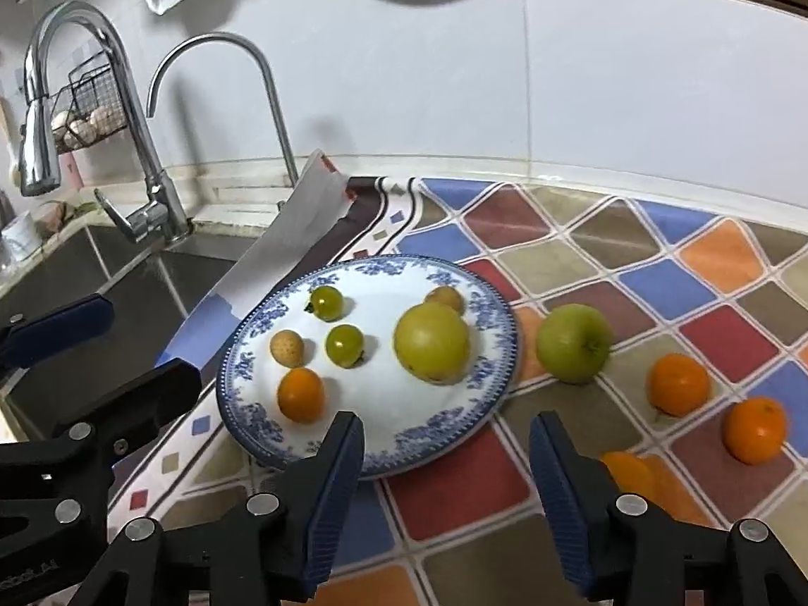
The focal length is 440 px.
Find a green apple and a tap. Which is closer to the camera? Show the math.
Green apple: pixel (574, 336), depth ≈ 25.1 cm
Tap: pixel (163, 212), depth ≈ 51.5 cm
Comparison: 25.1 < 51.5
Closer to the camera: green apple
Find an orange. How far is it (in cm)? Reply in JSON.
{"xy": [755, 428], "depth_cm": 19.3}
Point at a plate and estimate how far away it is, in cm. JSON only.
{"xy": [414, 418], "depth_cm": 25.6}
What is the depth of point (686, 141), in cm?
34.0
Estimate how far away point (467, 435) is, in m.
0.234
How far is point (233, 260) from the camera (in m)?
0.484
